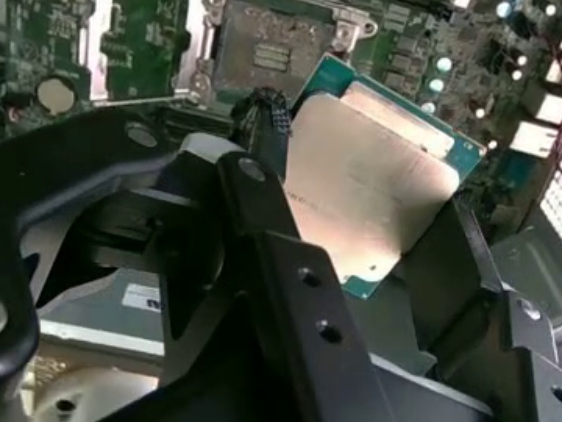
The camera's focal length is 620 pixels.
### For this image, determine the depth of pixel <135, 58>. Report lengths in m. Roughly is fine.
0.35m

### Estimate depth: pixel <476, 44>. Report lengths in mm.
335mm

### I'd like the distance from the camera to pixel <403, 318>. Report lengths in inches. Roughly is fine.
13in

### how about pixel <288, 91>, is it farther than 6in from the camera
yes

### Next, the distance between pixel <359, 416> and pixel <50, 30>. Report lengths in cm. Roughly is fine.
33cm

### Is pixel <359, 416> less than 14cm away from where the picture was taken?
yes

